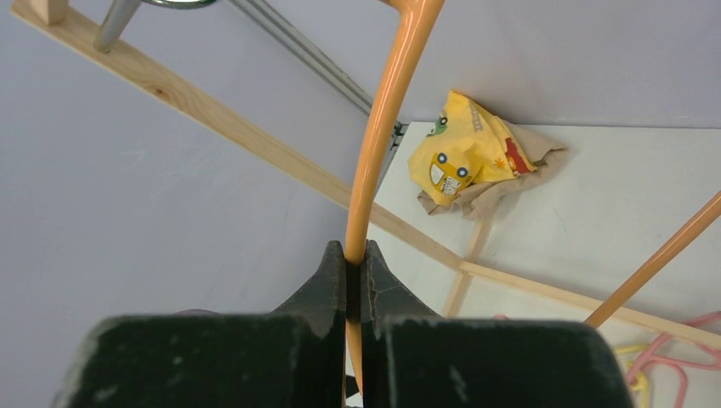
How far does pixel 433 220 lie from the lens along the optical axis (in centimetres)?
71.2

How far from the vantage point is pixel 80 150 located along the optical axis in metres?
0.57

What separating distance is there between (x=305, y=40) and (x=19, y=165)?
51.6 centimetres

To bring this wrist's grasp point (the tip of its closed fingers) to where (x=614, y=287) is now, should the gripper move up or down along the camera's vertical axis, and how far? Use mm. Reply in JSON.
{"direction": "down", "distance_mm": 89}

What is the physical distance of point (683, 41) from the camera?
15.00 inches

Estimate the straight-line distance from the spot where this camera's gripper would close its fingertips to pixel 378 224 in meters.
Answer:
0.31

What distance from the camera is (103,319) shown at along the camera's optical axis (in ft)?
2.09

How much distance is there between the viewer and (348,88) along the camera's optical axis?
824 millimetres

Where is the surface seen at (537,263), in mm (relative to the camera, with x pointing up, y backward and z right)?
(-87, -544, 266)

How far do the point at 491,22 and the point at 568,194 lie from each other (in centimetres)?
27.6

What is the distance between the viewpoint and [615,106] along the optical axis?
51.4 centimetres

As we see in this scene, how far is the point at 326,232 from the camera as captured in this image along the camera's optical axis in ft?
2.92

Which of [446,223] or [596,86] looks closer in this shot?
[596,86]

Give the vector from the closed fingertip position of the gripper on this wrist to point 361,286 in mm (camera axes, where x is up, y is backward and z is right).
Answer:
(-4, 54, 2)

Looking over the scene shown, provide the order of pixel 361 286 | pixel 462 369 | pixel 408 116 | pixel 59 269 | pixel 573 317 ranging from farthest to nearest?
pixel 408 116 → pixel 59 269 → pixel 573 317 → pixel 361 286 → pixel 462 369

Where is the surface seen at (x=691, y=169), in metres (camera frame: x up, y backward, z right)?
(0.045, -0.462, 0.423)

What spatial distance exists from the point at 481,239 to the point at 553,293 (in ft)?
0.47

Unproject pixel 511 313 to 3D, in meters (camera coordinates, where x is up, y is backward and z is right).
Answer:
(-0.160, -0.543, 0.227)

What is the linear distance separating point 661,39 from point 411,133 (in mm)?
511

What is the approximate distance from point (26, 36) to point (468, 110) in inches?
26.49

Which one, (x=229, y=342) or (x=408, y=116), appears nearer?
(x=229, y=342)

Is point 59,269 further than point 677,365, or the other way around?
point 59,269

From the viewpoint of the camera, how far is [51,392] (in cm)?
61.2

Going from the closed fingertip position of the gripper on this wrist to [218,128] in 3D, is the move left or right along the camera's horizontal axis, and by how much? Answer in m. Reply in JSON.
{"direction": "left", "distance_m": 0.120}

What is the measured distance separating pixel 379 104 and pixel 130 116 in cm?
64.9

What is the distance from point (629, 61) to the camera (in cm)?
43.3

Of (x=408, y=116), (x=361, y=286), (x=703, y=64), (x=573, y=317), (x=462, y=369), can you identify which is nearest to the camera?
(x=462, y=369)
